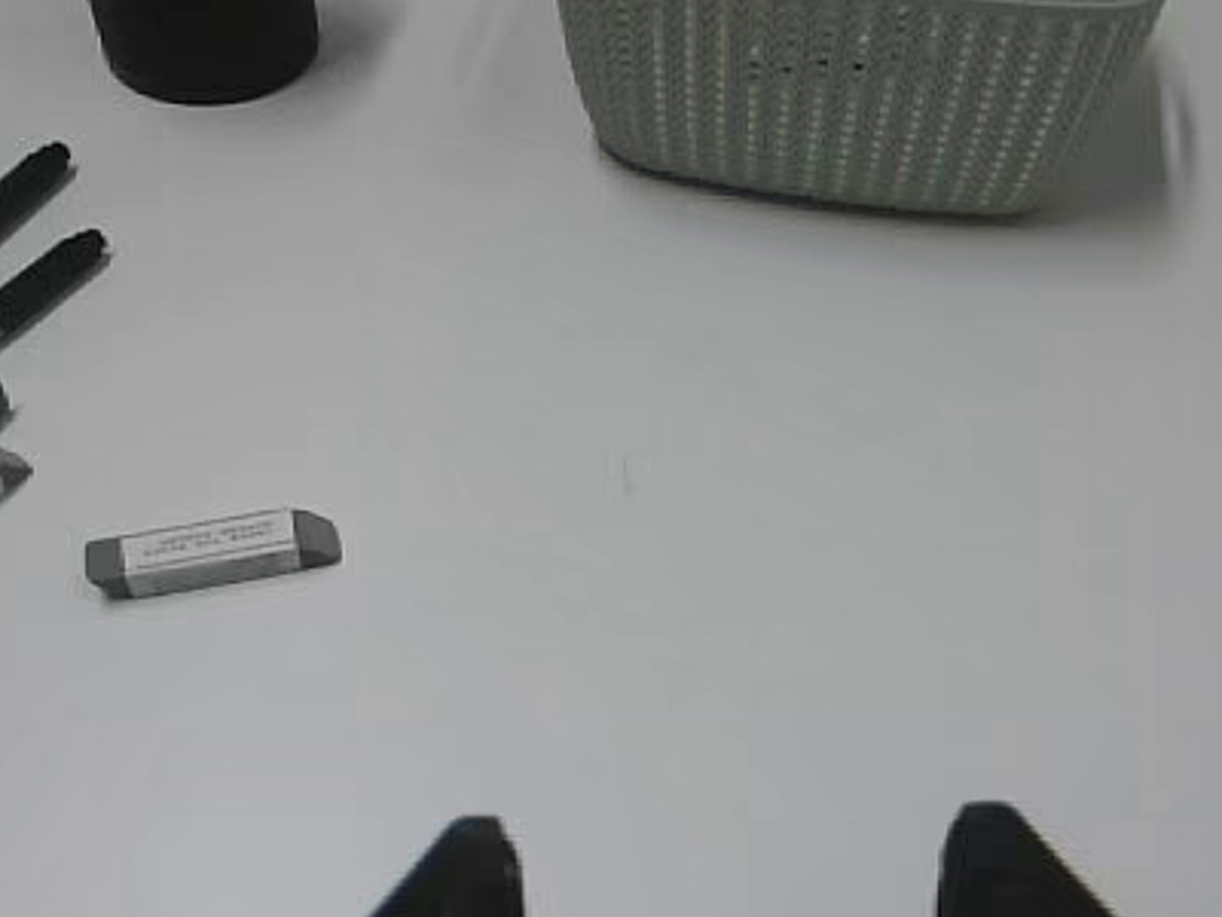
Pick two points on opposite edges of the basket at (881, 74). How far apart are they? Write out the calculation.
True span ≈ 17.2 cm
Opposite edges: (575, 76), (1122, 76)
Span in the image = 1122 − 575 = 547 px
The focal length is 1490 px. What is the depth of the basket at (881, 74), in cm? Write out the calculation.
Depth = focal length × true span / span in the image = 1490 × 17.2 / 547 = 46.9 cm
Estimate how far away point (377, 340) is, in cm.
44.9
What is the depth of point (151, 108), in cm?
50.9
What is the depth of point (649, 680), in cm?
38.2
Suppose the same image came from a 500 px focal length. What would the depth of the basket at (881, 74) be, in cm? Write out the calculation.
Depth = focal length × true span / span in the image = 500 × 17.2 / 547 = 15.7 cm
